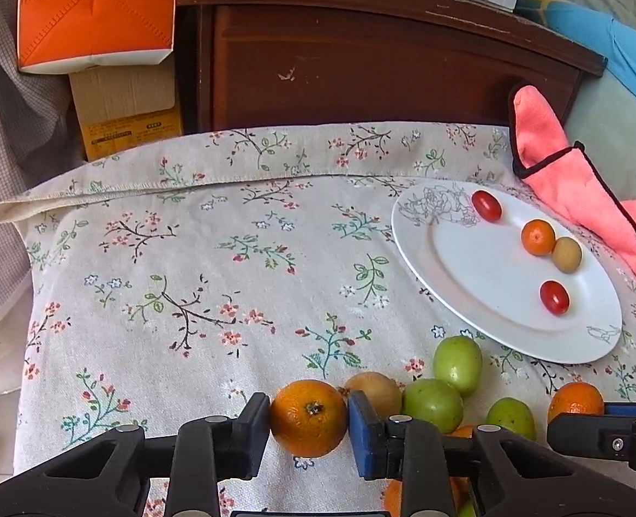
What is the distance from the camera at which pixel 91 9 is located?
0.981 feet

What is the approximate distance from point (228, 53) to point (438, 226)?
8.79 inches

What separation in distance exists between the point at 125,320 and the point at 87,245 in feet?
0.26

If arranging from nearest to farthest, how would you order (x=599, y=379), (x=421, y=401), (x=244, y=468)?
(x=244, y=468), (x=421, y=401), (x=599, y=379)

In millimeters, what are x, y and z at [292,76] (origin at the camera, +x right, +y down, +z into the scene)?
(-22, -161, 334)

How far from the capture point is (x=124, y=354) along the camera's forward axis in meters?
0.20

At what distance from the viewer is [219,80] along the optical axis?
0.32 m

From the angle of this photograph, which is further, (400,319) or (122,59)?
(122,59)

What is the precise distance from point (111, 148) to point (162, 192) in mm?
212

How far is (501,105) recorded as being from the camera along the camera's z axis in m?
0.41

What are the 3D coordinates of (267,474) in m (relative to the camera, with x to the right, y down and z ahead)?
(-0.023, 0.095, 0.162)

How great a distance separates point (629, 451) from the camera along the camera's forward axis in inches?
4.43

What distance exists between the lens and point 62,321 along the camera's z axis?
0.20 metres

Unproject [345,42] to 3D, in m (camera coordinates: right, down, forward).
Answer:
(0.024, -0.191, 0.323)

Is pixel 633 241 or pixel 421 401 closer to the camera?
pixel 421 401

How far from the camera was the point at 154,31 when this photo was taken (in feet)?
1.10

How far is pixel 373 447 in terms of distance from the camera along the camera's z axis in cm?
9.9

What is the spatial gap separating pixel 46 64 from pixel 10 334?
1.146ft

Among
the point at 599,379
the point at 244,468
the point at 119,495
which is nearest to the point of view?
the point at 119,495

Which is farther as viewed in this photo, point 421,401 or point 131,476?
point 421,401

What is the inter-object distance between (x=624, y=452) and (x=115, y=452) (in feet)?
0.58

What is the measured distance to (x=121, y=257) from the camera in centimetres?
25.1

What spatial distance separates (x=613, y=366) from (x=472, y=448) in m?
0.23
